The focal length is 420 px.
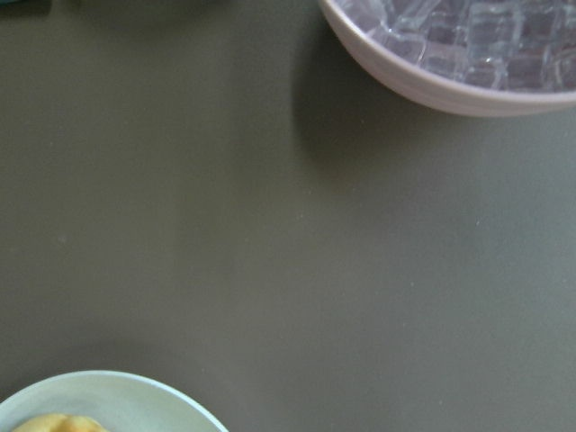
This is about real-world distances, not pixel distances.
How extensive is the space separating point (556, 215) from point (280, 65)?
0.640 ft

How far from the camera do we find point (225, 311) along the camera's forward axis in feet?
0.86

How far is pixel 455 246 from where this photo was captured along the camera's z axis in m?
0.25

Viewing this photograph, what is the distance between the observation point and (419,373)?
0.25 metres

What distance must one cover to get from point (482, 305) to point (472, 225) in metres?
0.05

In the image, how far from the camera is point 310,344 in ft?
0.84

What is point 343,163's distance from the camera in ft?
0.87

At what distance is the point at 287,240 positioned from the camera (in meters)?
0.26

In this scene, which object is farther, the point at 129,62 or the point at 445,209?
the point at 129,62

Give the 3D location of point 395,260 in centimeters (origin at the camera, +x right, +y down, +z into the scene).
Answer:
(6.5, 2.8, 25.5)

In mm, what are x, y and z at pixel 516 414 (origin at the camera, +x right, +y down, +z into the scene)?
(131, 115, 239)

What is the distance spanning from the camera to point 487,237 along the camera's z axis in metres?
0.25

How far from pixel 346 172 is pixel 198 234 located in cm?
10.3

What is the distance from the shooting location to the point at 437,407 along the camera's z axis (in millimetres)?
244

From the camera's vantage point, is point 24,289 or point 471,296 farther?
point 24,289

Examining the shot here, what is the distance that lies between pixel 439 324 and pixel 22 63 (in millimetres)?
331

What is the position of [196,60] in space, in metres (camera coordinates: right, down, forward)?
(-0.063, -0.104, 0.282)

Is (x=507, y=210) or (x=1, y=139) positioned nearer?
(x=507, y=210)

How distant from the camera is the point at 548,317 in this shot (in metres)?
0.24

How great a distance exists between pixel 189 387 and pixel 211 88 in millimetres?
193

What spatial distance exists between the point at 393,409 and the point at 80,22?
13.01 inches
